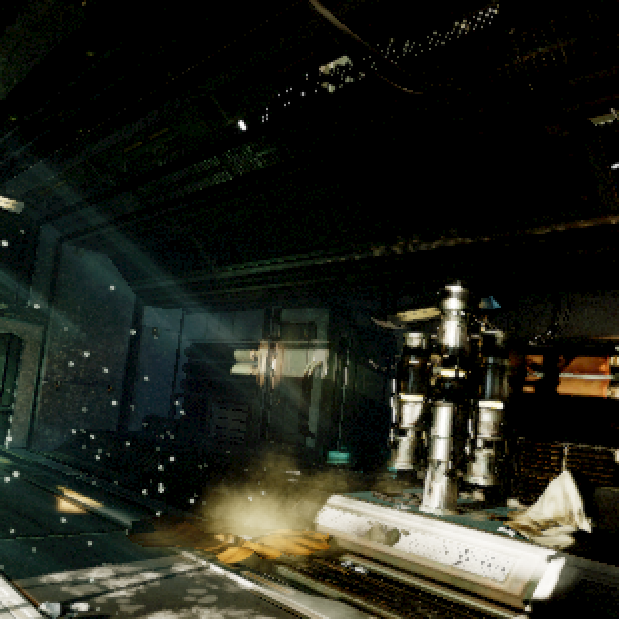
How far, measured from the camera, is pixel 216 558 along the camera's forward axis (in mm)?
5551

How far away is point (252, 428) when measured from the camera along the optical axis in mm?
11907

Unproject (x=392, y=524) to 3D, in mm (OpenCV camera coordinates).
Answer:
(862, 2188, 6275)

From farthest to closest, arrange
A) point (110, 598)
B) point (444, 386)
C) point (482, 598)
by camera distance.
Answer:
point (444, 386), point (482, 598), point (110, 598)

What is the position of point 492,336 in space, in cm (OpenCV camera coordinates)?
(186, 28, 622)

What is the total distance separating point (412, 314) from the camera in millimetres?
8379

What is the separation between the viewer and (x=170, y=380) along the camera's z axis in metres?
14.6

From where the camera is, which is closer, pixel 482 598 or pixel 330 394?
pixel 482 598

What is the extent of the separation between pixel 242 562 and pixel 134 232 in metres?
7.24

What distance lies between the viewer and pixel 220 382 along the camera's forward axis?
524 inches

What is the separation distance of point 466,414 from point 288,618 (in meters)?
3.40

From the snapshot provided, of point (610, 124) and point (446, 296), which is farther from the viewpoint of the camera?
point (446, 296)

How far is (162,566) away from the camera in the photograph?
5.35 m

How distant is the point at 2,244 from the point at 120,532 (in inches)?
319

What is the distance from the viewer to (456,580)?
5.25 meters

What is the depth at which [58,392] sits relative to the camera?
43.3 feet

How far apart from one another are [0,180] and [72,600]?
9496mm

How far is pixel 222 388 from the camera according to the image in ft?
42.9

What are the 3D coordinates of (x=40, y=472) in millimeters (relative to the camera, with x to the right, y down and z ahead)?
(-3844, 2424, 9775)

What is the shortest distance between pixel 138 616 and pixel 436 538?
2.84 metres

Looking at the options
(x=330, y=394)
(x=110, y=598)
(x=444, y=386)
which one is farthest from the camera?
(x=330, y=394)

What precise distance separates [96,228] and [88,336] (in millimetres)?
2759
